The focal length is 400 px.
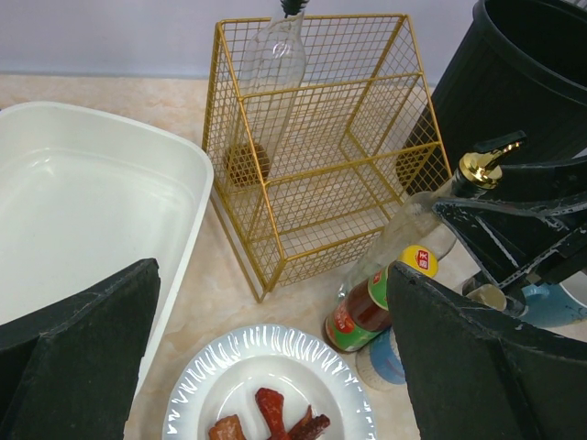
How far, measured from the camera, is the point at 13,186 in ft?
1.559

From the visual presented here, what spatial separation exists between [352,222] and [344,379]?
245 millimetres

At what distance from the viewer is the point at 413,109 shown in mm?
805

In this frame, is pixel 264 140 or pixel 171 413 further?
pixel 264 140

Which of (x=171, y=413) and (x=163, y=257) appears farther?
(x=163, y=257)

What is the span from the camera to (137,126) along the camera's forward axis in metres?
0.494

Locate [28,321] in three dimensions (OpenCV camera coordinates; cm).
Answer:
(-6.0, 2.3, 8.5)

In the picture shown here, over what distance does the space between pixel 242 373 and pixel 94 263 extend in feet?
0.713

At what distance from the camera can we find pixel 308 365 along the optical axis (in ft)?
1.404

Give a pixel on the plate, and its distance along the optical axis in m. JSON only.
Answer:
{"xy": [268, 381], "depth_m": 0.428}

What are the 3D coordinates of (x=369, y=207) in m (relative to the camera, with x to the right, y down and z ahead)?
(0.116, -0.019, 0.624)

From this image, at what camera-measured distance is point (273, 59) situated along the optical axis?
0.397m

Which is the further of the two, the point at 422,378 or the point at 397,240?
the point at 397,240

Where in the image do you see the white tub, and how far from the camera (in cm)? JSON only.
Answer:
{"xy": [39, 211], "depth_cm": 47.3}

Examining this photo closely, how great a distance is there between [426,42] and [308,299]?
619mm

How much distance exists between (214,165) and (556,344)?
19.13 inches

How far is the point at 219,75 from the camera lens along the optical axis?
438 mm

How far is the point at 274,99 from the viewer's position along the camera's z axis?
0.427 metres

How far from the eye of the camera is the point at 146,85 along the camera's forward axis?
2.149ft
